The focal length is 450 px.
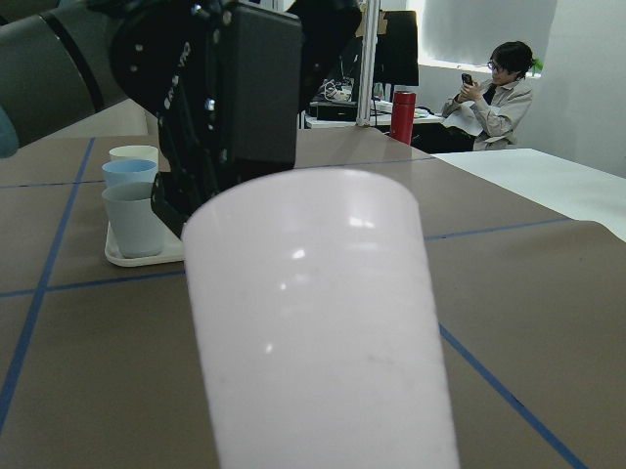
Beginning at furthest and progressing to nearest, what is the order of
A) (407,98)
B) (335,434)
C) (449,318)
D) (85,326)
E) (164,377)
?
(407,98), (449,318), (85,326), (164,377), (335,434)

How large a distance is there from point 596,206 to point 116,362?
1.17 meters

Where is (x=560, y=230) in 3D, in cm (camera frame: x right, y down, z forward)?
(39.5, -0.5, 72.3)

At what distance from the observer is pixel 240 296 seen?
0.12 m

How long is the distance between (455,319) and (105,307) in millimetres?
376

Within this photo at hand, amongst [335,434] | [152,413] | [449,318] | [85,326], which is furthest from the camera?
[449,318]

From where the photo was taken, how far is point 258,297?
0.394 ft

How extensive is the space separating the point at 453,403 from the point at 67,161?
93.1 centimetres

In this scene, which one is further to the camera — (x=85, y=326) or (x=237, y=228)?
(x=85, y=326)

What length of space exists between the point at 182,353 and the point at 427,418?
0.34m

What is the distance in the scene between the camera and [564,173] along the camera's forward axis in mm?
1412

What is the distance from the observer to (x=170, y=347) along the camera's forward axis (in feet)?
1.41

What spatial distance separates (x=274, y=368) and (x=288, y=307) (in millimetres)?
16

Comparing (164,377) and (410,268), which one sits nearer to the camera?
(410,268)

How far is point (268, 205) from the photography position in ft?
0.42

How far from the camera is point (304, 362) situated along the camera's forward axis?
11.5 centimetres

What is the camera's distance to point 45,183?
0.84m

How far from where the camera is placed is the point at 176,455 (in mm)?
321

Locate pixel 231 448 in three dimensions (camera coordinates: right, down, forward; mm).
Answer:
(-23, 61, 127)

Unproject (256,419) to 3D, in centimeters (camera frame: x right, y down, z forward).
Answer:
(-1.5, 5.0, 12.0)

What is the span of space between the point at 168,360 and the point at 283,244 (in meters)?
0.34

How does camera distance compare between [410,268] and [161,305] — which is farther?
[161,305]

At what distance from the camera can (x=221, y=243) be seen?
0.13 metres
